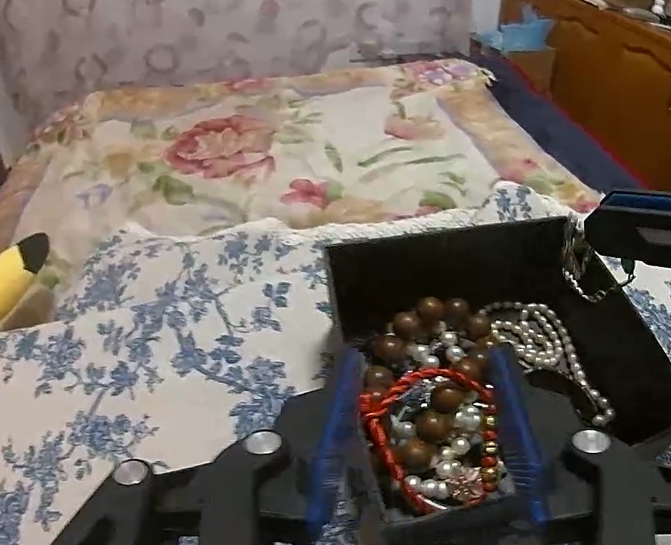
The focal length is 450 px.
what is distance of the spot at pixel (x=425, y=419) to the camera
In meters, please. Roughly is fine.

The depth is 0.17m.

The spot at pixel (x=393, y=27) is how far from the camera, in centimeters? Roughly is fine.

The spot at pixel (x=393, y=27) sits about 182cm away.

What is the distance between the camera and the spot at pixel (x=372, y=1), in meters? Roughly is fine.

1.73m.

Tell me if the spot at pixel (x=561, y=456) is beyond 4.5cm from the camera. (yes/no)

Yes.

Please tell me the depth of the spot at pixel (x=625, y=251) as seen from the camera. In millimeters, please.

It's 128mm away.

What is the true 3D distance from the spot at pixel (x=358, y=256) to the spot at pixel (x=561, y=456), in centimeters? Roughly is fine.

roughly 15cm

